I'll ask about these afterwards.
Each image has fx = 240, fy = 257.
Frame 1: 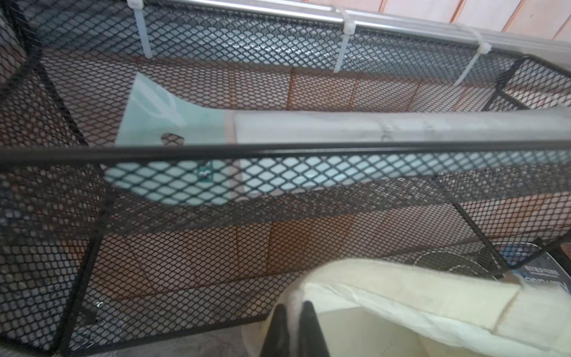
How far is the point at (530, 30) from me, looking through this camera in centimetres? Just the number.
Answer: 22.3
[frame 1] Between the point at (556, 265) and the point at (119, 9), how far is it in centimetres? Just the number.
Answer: 76.6
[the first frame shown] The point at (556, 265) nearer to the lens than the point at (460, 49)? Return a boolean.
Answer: false
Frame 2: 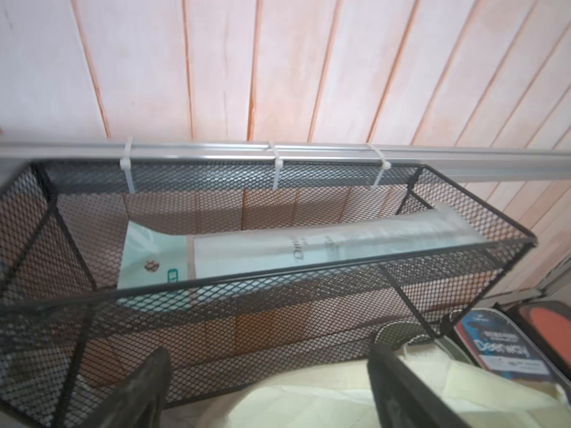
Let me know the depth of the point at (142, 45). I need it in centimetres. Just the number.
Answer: 16.7
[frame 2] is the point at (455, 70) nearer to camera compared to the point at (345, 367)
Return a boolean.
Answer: false
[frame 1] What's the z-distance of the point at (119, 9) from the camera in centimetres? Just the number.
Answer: 11.5
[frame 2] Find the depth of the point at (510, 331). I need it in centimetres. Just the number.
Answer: 54.1
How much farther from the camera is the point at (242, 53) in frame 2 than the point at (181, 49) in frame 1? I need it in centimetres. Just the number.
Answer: 6.0
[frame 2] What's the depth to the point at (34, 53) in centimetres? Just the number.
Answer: 14.9
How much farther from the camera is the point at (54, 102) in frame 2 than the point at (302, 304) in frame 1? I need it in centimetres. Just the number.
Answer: 7.8
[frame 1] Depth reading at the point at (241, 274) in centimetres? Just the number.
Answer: 40.8
